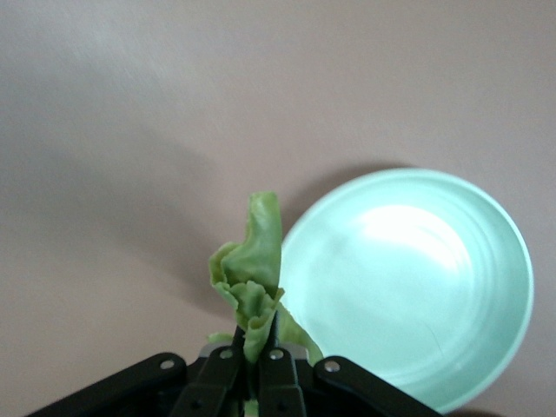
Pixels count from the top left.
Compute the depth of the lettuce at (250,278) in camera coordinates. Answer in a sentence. In camera coordinates, the lettuce at (250,278) has a depth of 13.4 cm.
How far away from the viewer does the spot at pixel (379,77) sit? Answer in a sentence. The z-distance from the camera to the spot at pixel (379,77) is 24.0 cm.
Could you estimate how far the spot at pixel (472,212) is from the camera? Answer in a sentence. In camera coordinates, the spot at pixel (472,212) has a depth of 24.8 cm.
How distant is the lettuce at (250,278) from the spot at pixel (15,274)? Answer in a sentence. In the real scene, the spot at pixel (15,274) and the lettuce at (250,278) are separated by 22.6 cm, point to point.
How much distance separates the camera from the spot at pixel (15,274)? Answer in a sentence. Looking through the camera, the spot at pixel (15,274) is about 25.4 cm away.
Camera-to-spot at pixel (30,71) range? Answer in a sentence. The camera is separated from the spot at pixel (30,71) by 22.9 cm.
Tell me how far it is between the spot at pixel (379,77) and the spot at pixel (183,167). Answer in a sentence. The spot at pixel (379,77) and the spot at pixel (183,167) are 15.5 cm apart.
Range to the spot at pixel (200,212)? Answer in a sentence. The range from the camera to the spot at pixel (200,212) is 25.2 cm.
